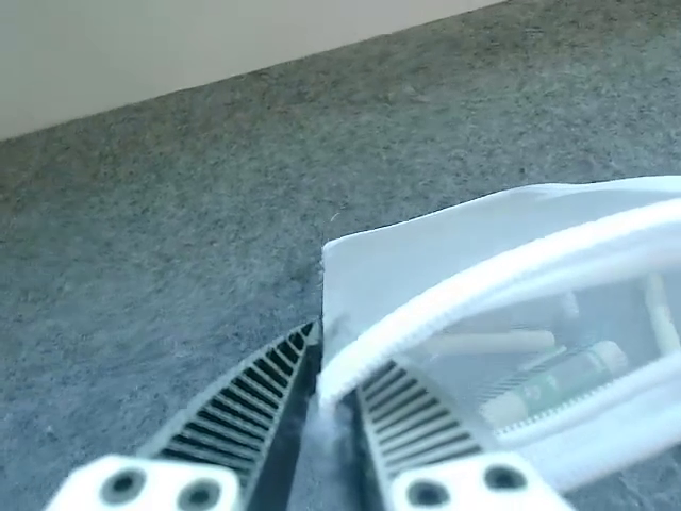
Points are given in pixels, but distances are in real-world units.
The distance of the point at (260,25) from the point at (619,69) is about 30.3 cm.
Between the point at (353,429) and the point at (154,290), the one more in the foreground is the point at (353,429).
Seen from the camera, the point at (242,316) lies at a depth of 28.7 cm.
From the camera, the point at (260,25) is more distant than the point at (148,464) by 35.5 cm.
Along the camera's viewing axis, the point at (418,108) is 37.9 cm out.
